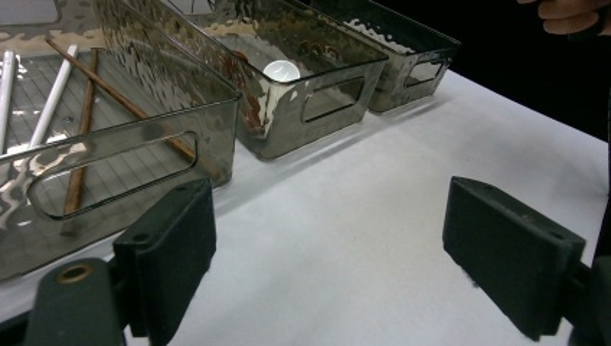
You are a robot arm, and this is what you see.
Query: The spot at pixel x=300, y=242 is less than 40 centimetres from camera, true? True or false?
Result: true
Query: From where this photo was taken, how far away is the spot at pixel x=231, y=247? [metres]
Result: approximately 0.21 metres
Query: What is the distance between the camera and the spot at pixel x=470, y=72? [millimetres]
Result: approximately 627 millimetres
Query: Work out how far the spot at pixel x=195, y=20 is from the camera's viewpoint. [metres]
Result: approximately 0.42 metres
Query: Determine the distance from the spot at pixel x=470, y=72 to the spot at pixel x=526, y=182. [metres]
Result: approximately 0.36 metres
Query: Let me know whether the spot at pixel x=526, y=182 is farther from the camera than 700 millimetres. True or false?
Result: false
